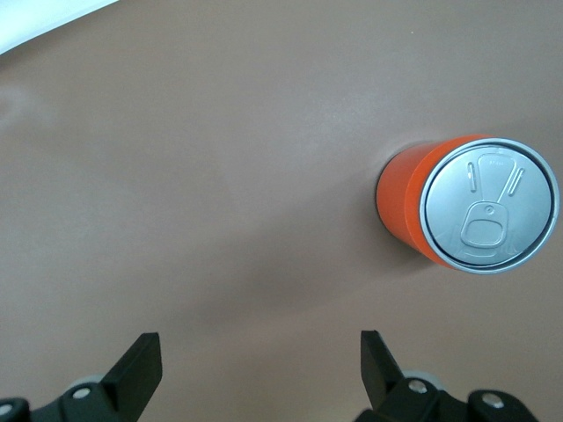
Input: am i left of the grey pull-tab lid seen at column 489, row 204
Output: Yes.
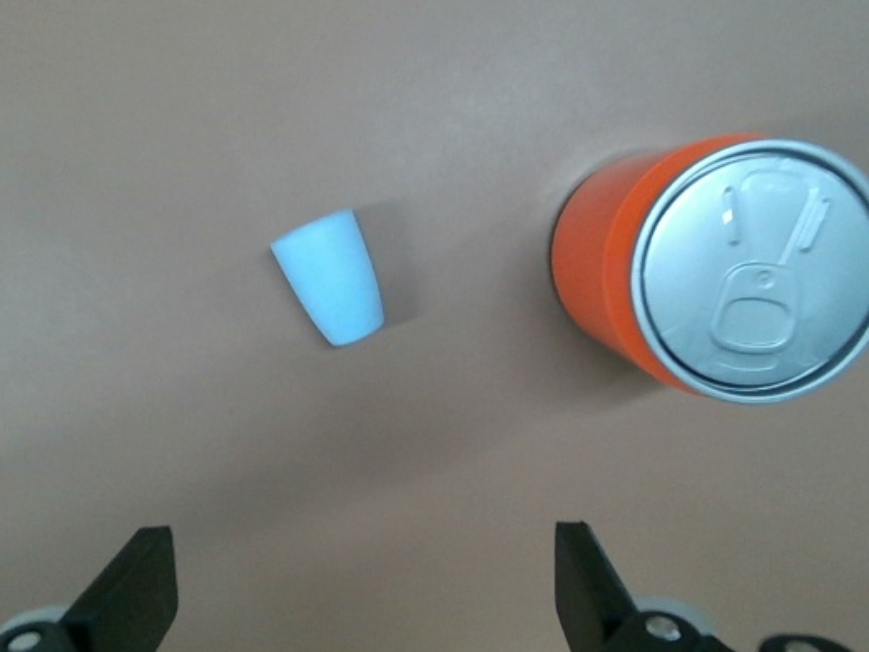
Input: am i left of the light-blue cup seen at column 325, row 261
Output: No.
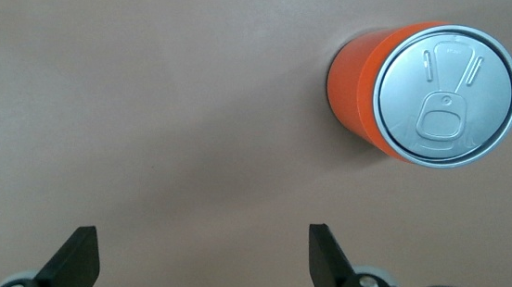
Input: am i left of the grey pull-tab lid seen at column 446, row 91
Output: Yes.
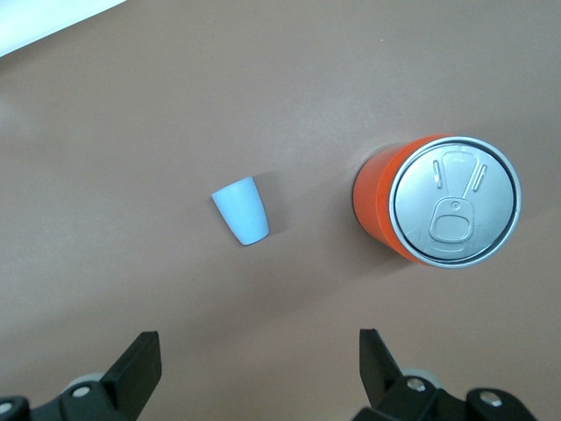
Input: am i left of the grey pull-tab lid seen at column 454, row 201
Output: Yes.
